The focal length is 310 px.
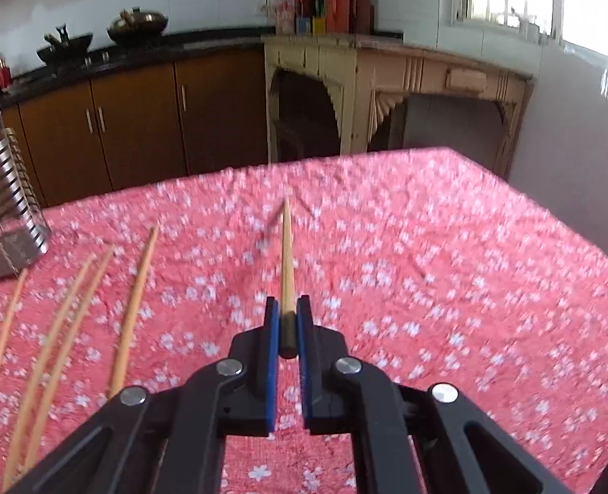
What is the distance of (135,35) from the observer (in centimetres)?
102.5

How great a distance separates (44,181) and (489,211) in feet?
5.203

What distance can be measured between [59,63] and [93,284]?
58.28 inches

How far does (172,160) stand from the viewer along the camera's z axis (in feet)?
4.217

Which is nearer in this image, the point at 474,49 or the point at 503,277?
the point at 503,277

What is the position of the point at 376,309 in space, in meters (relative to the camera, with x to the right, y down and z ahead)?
(0.054, 0.046, 0.225)

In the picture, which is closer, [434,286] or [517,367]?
[517,367]

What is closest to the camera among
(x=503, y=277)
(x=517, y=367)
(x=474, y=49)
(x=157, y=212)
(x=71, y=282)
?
(x=517, y=367)

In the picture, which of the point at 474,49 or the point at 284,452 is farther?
the point at 474,49

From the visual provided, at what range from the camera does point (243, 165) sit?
4.769ft

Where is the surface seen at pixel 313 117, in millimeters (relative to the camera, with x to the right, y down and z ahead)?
(43, -530, 1204)

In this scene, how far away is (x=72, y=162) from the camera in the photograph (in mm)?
1060

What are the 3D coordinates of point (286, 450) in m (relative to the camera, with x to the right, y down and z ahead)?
(-0.008, 0.109, 0.142)

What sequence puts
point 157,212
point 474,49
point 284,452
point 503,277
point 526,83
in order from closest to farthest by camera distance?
1. point 284,452
2. point 503,277
3. point 157,212
4. point 526,83
5. point 474,49

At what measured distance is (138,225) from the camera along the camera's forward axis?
293 mm

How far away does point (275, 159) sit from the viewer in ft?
4.573

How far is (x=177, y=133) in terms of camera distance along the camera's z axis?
48.00 inches

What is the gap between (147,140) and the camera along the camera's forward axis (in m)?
1.174

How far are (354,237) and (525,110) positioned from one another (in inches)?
42.58

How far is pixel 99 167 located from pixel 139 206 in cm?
112.8

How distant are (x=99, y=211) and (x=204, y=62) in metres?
1.066

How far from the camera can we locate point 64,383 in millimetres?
148

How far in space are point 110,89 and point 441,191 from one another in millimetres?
1260
